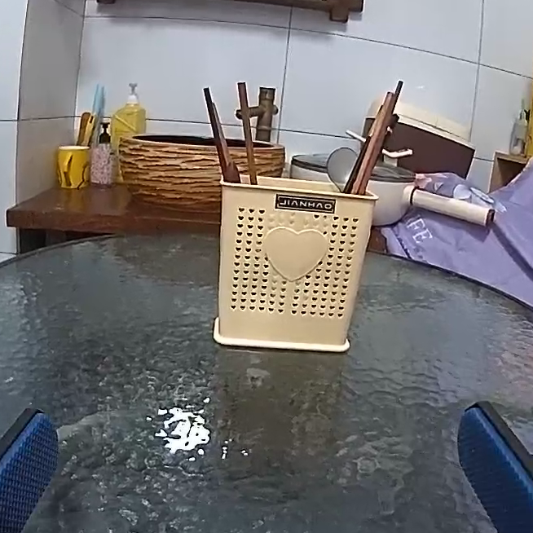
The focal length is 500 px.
Side to side, the width of the cream perforated utensil holder is about 5.1 inches.
The cream perforated utensil holder lies at roughly 18.0 inches from the camera.
